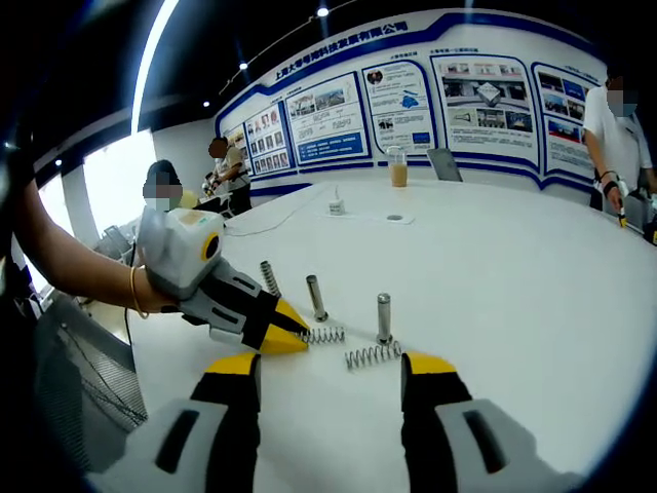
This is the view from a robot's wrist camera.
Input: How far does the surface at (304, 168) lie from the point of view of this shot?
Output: 114.8 inches.
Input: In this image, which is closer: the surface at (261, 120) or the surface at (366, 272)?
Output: The surface at (366, 272).
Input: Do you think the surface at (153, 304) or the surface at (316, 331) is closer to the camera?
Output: The surface at (153, 304).
